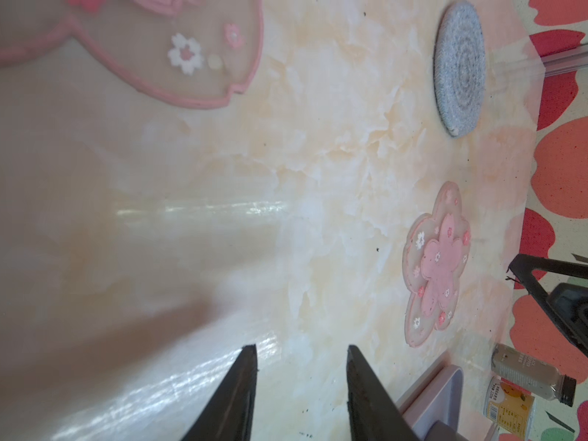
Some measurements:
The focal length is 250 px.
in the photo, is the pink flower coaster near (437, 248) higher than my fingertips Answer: Yes.
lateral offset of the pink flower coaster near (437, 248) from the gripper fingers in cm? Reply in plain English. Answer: It comes to 13.8 centimetres right.
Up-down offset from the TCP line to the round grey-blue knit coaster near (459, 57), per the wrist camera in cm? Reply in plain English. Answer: 10.7 centimetres up.
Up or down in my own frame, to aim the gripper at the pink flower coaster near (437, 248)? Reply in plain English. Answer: To aim directly at the pink flower coaster near (437, 248), the end effector must shift, in its own frame, down.
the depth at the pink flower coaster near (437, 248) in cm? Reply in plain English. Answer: Depth: 24.4 centimetres.
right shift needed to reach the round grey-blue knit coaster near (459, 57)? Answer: yes
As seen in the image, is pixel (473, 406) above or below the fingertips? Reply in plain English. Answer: In the image, pixel (473, 406) is below the fingertips.
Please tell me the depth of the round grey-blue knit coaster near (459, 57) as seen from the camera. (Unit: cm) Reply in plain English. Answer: The camera is 21.3 centimetres from the round grey-blue knit coaster near (459, 57).
